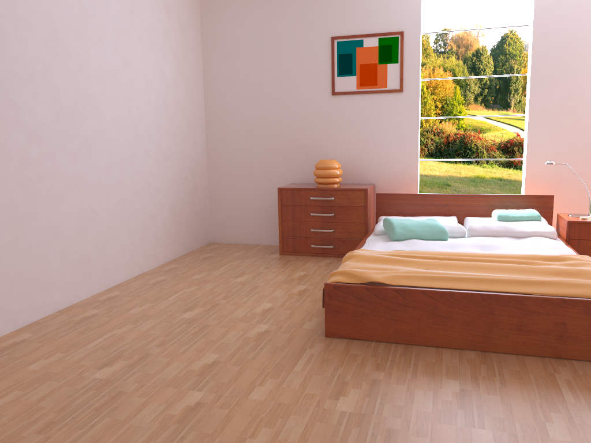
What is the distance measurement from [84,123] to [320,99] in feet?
7.12

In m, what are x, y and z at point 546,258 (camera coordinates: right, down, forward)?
(1.43, 0.21, 2.91)

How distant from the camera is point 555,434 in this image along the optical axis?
181 centimetres

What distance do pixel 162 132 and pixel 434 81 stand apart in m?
3.64

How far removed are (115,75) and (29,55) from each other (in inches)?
31.8

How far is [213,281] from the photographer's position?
3.87 metres

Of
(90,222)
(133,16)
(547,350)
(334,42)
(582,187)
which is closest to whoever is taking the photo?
(547,350)

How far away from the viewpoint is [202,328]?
2895 millimetres

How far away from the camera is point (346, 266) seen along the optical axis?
2958mm

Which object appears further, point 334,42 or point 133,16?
point 334,42

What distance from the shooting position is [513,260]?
289 centimetres

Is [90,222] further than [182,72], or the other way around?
[182,72]

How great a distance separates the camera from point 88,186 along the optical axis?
3488 millimetres

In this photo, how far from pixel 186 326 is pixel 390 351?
1162mm

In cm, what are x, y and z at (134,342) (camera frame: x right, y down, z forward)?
(-85, 64, 272)

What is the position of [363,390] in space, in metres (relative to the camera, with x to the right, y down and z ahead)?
(0.29, 0.71, 2.14)

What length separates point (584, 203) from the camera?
4275 millimetres

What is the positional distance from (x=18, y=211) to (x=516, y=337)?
275 centimetres

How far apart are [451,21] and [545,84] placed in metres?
2.42

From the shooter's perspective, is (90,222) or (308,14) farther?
(308,14)

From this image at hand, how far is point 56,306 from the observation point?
323 centimetres

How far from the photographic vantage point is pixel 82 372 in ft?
7.76

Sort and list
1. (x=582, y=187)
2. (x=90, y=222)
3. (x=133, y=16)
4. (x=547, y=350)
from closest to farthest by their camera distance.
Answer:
(x=547, y=350)
(x=90, y=222)
(x=133, y=16)
(x=582, y=187)
